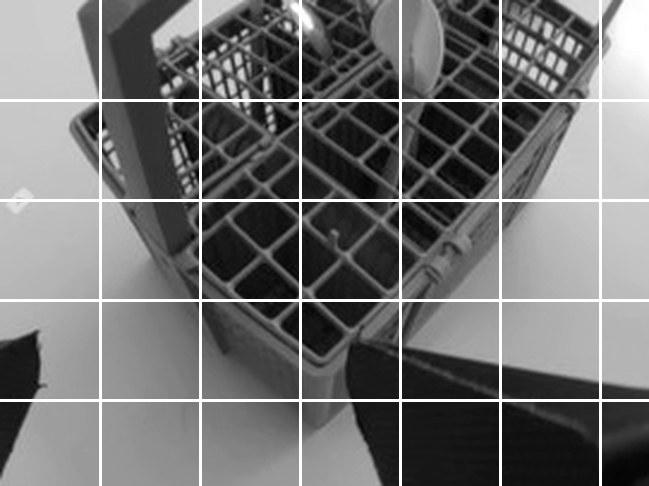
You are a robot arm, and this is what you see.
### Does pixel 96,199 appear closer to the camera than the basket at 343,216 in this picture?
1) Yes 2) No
2

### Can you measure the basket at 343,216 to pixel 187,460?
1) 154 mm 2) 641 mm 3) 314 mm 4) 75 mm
1

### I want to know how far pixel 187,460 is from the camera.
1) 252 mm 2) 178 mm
1

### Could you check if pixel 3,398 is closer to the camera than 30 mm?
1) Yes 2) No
2

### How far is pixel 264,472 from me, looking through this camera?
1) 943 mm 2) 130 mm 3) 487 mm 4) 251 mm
4

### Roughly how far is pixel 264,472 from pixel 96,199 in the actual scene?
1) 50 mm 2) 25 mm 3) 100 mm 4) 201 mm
4

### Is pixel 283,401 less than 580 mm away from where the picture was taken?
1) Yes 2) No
1

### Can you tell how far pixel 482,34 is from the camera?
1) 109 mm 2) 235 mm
2

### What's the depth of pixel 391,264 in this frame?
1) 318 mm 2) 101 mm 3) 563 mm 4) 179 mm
4

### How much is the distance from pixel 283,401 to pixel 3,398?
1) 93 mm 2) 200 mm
2

